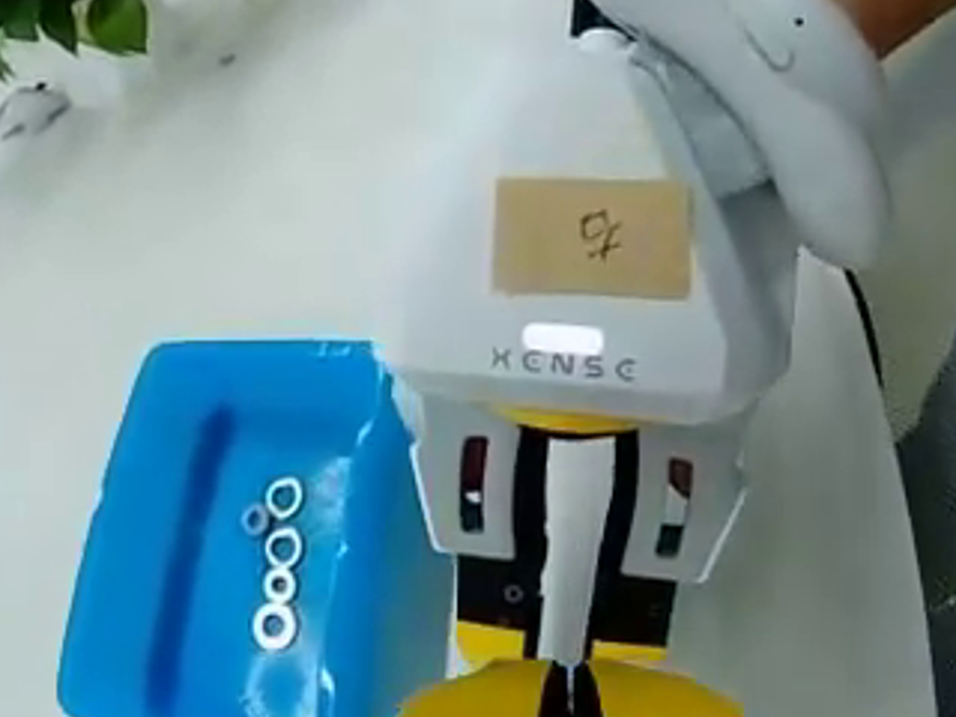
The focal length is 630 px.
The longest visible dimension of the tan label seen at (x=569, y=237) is 2.5 centimeters.
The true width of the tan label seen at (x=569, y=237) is 1.4 centimeters.
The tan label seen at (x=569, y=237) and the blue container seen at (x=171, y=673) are 25.7 centimeters apart.
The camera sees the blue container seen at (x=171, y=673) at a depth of 20.9 centimeters.
